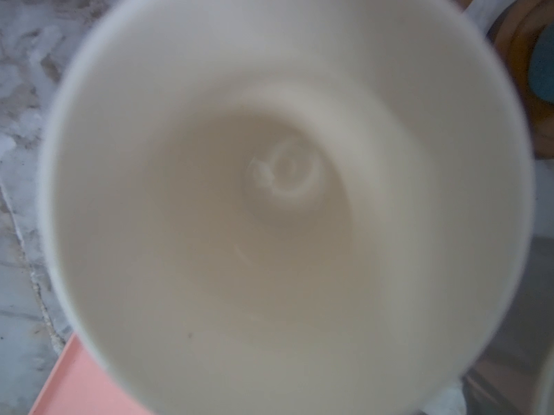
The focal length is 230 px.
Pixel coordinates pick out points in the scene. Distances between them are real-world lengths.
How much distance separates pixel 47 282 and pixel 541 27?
38.2 cm

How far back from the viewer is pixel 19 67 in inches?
6.44

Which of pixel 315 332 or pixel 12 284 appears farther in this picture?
pixel 12 284

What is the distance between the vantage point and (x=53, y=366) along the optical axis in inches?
7.25

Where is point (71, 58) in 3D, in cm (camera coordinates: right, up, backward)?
(-14.2, 9.6, -16.3)

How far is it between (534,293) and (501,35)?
16.2 centimetres

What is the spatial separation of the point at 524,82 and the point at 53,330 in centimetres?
37.6

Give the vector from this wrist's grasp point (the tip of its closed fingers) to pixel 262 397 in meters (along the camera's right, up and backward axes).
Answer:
(-0.006, 0.011, 0.043)

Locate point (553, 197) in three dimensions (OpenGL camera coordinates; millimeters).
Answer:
(204, 7, -168)

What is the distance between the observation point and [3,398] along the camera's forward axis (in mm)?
187

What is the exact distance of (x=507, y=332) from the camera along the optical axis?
7.9cm

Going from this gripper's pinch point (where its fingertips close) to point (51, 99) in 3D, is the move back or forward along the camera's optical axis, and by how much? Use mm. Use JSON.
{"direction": "forward", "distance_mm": 70}

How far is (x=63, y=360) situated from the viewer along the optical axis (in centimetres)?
17.3

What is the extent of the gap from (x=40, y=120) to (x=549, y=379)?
283 millimetres

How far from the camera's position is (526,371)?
0.07 metres

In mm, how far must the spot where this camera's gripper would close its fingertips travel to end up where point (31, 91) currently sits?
225

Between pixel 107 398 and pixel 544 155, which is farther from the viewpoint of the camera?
pixel 107 398

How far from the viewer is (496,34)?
15.0 cm

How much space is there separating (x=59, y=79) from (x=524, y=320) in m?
0.28

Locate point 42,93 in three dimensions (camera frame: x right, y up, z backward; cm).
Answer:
(-16.3, 7.4, -16.5)

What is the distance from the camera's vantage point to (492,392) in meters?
0.08

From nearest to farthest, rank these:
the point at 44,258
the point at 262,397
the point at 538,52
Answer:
the point at 262,397 < the point at 538,52 < the point at 44,258

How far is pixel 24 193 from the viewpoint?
0.564 feet

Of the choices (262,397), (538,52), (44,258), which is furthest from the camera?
(44,258)

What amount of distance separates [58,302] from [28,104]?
13.5 cm

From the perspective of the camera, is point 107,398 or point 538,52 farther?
point 107,398

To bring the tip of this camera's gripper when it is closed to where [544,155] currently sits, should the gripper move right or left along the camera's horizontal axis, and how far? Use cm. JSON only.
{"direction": "right", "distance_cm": 18.3}
